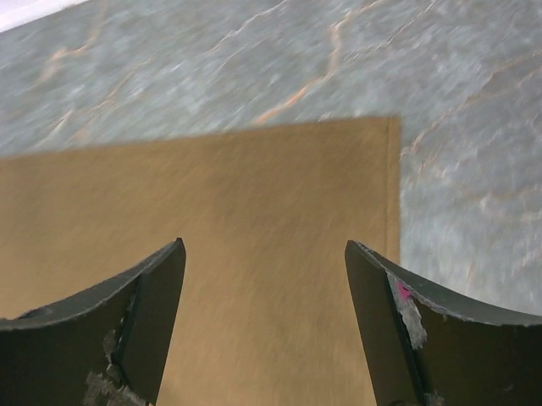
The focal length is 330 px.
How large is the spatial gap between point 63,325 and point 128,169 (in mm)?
281

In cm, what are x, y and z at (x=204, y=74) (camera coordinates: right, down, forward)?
(-6.0, -12.0, 30.6)

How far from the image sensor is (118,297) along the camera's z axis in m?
0.087

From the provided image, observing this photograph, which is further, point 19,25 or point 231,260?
point 19,25

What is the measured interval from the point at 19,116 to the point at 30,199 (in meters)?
0.090

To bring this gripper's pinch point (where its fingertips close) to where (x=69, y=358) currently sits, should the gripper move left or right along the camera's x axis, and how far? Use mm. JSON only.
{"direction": "left", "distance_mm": 37}

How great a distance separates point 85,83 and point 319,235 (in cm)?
28.0

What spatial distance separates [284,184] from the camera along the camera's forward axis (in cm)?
28.8

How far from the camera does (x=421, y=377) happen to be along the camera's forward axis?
3.09 inches

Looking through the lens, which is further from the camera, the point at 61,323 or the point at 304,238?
the point at 304,238

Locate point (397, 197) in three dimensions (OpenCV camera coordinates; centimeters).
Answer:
(10.4, -0.5, 26.8)

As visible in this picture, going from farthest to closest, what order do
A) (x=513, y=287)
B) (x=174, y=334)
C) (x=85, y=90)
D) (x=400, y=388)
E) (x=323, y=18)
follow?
(x=85, y=90), (x=174, y=334), (x=323, y=18), (x=513, y=287), (x=400, y=388)

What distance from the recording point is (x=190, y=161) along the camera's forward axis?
30.7 centimetres

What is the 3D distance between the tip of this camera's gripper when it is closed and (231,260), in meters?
0.155

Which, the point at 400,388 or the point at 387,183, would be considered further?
the point at 387,183

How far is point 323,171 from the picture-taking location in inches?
11.06

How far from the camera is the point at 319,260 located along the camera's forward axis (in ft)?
0.920

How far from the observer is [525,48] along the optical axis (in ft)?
0.820

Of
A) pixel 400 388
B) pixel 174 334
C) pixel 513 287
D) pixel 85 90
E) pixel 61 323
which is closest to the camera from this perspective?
pixel 61 323

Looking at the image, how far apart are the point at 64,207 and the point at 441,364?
0.366 m

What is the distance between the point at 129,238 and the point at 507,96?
1.135ft

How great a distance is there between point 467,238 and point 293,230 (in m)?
0.137

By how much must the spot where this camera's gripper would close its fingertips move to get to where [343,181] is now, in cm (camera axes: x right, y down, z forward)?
(6.4, -4.0, 12.8)

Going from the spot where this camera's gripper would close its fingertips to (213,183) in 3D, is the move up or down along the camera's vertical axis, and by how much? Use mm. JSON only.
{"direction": "up", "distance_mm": 40}

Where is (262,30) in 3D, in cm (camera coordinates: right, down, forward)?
(-0.6, -15.6, 29.5)

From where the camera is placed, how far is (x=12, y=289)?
0.350 m

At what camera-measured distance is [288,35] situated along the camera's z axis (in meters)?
0.290
